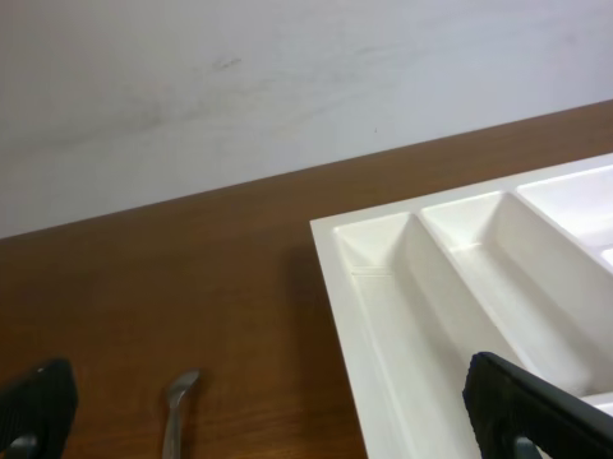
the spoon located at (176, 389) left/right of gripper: left
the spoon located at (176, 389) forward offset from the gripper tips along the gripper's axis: 15.7 cm
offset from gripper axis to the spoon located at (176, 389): left: 7.3 cm / down: 17.4 cm
